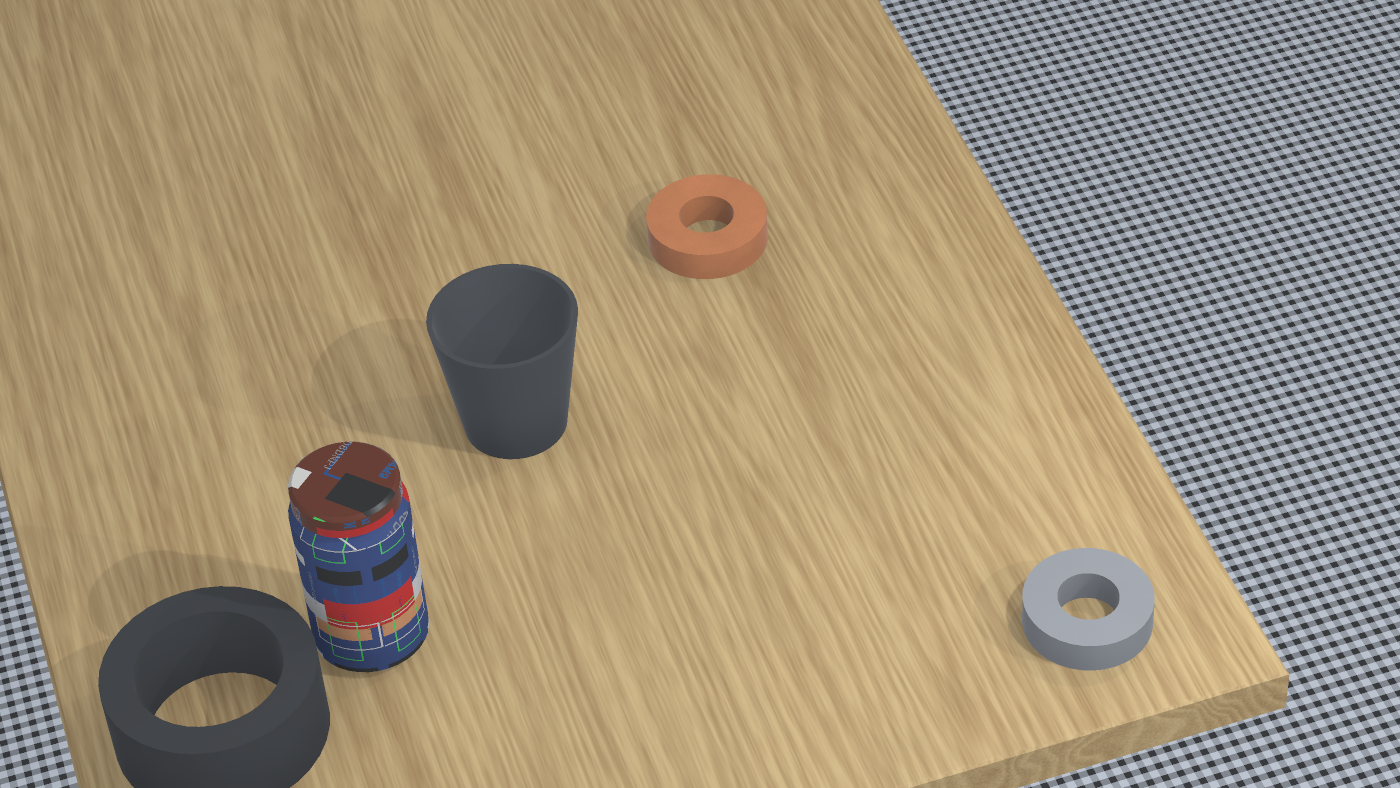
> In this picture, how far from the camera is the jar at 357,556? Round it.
5ft
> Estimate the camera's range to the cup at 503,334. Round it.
6ft
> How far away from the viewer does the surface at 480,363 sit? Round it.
6ft
